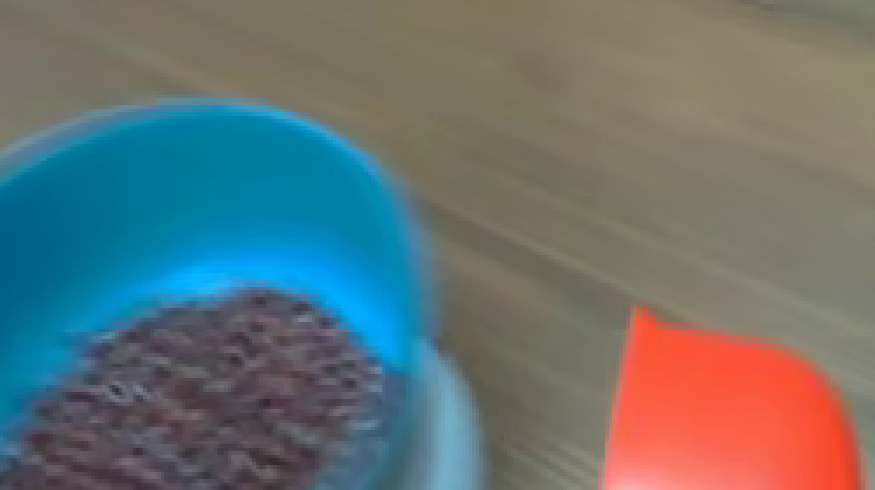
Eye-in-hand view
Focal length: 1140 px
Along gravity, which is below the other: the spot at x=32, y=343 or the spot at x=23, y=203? the spot at x=32, y=343
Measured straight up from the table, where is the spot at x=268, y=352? 4.9 cm
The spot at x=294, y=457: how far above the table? 5.5 cm
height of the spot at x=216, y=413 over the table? 5.5 cm
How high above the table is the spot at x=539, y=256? 0.0 cm
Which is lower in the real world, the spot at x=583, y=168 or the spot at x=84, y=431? the spot at x=583, y=168
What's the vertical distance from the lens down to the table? 33.2 cm
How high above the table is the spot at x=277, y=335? 4.9 cm
